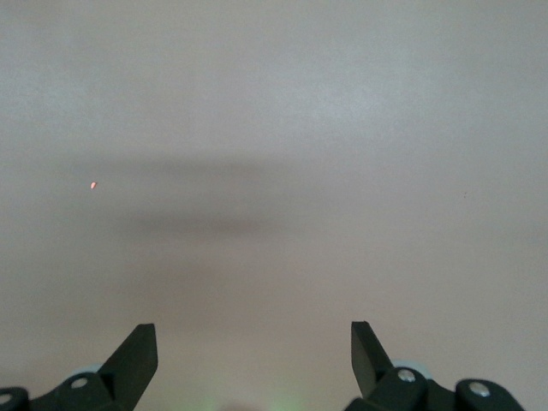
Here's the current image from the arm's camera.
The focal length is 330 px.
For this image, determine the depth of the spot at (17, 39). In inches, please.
21.1
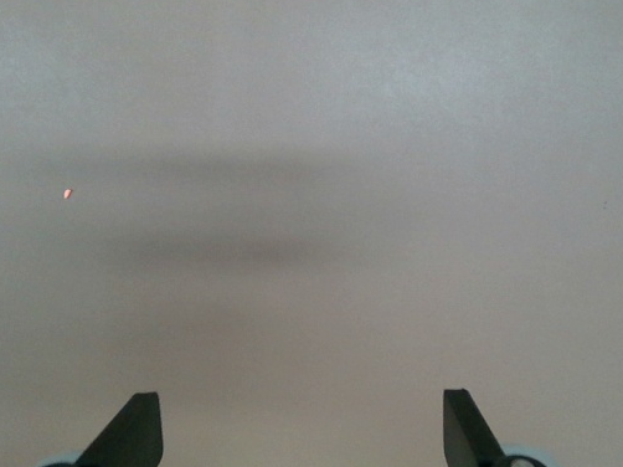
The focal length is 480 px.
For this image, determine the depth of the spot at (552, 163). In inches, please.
21.6
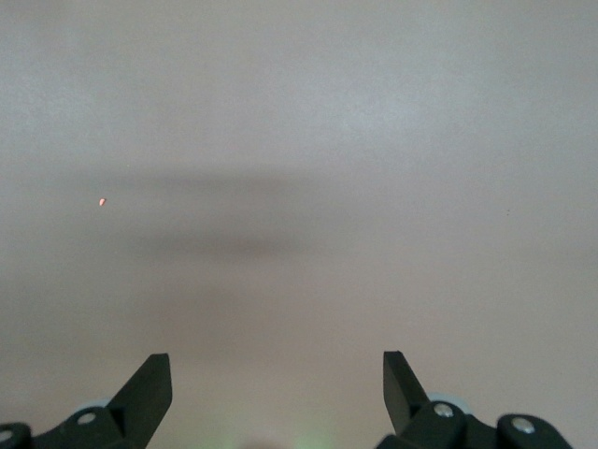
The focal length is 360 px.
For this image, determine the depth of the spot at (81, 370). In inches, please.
26.0
